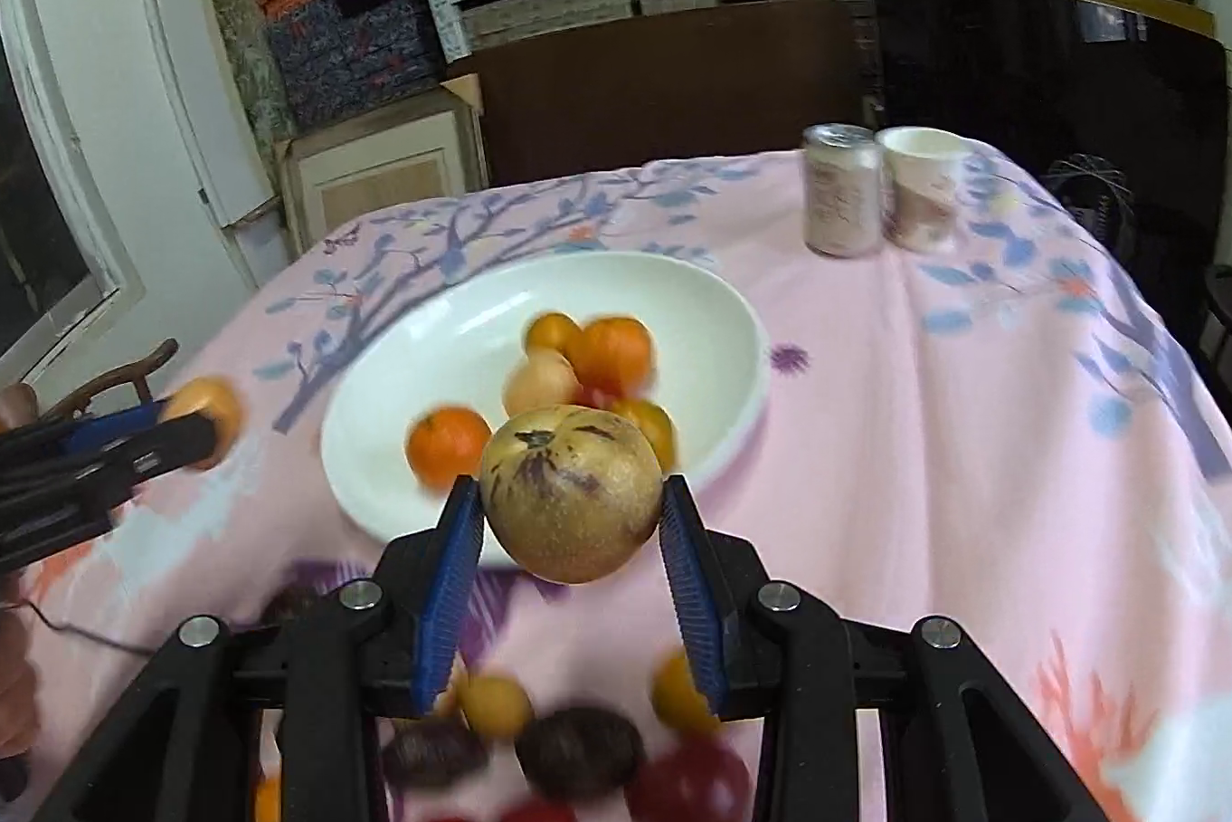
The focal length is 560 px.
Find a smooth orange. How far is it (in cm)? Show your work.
Pixel: (445, 444)
Endpoints: (409, 465), (488, 426)
Size in the image = √((488 − 409)² + (465 − 426)²) = 88 px
True size ≈ 4.5 cm
Depth = focal length × true size ÷ size in the image = 560 × 4.5 ÷ 88 = 28.6 cm
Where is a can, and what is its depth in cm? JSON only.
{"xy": [842, 155], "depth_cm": 34.5}
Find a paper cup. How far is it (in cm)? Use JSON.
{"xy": [923, 158], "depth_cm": 32.0}
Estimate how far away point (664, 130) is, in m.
1.091
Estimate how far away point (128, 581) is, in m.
0.270
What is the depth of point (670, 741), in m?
0.164
